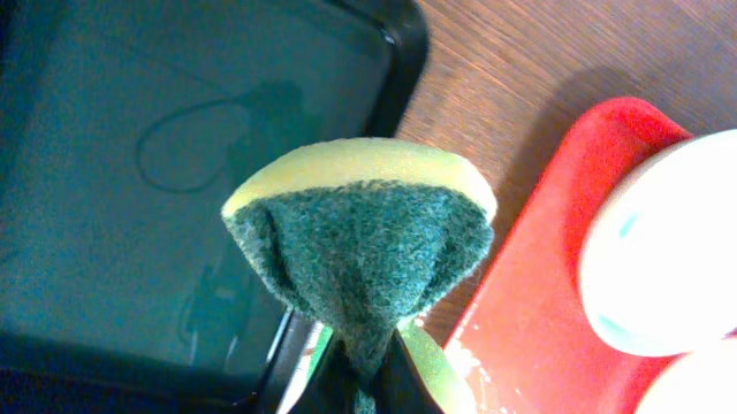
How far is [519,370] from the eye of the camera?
30.8cm

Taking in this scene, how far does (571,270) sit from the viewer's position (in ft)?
0.965

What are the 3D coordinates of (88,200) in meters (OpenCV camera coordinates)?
(-0.152, -0.004, 0.199)

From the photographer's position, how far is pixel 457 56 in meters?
0.230

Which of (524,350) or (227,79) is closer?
(227,79)

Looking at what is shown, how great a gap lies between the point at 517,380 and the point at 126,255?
11.94 inches

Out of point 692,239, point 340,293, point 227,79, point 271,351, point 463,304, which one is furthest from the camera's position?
point 692,239

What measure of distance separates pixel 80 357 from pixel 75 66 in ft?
0.541

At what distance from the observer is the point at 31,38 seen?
17.6 cm

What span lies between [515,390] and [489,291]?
102 mm

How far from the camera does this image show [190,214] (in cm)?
21.4

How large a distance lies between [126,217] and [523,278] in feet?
0.881

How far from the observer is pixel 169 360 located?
0.233 m

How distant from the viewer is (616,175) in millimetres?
281

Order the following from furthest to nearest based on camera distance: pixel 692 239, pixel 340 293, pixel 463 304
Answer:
pixel 692 239 > pixel 463 304 > pixel 340 293

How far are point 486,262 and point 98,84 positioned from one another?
0.258 meters

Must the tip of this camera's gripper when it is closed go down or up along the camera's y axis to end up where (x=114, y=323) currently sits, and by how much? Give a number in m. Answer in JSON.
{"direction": "down", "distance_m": 0.035}

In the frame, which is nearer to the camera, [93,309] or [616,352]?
[93,309]

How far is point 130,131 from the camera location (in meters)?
0.195

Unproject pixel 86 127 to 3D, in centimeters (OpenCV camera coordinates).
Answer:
(-14.6, -4.2, 19.0)

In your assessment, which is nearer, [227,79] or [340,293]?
[340,293]

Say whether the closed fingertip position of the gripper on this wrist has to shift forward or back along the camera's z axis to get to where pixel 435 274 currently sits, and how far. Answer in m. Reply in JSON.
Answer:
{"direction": "back", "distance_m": 0.020}

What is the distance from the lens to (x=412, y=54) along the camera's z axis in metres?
0.198

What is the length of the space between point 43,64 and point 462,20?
0.223 meters

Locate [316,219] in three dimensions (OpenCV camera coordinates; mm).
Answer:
(-10, 2, 69)

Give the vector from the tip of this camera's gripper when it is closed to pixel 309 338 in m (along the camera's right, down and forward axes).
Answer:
(-0.038, 0.048, 0.138)

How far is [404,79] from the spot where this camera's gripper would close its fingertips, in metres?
0.149
